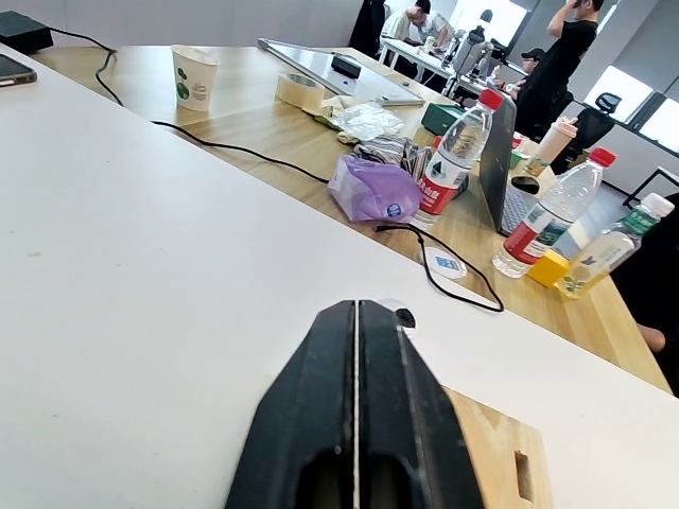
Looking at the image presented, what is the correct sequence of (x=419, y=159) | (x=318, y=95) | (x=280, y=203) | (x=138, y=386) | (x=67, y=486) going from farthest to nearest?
(x=318, y=95) > (x=419, y=159) > (x=280, y=203) > (x=138, y=386) > (x=67, y=486)

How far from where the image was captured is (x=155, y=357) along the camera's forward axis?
0.239 m

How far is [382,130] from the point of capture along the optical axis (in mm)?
716

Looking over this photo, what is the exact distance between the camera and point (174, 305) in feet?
0.900

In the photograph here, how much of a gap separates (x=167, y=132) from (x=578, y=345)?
685mm

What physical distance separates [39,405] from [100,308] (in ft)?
0.257

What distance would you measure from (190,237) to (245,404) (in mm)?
190

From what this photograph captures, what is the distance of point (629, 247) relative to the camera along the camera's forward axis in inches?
20.59

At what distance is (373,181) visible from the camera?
0.491 metres

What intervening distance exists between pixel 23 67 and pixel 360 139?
0.539m

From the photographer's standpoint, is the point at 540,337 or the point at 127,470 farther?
the point at 540,337

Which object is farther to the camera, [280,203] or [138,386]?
[280,203]

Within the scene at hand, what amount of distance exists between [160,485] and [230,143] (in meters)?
0.499

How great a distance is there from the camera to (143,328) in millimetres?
251

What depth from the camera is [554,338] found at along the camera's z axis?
0.450 meters

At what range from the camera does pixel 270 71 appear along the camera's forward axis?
896mm

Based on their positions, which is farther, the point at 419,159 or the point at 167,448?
the point at 419,159

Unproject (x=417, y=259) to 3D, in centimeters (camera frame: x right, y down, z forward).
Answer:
(10.2, -3.2, 48.9)

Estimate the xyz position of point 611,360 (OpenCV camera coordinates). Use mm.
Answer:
(405, 124, 501)

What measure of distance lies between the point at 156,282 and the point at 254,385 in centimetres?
12.9

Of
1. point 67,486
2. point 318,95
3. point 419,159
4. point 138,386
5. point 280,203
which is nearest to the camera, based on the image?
point 67,486

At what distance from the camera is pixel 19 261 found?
9.90 inches

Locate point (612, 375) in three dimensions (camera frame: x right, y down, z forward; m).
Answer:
(0.356, 0.130, 0.438)
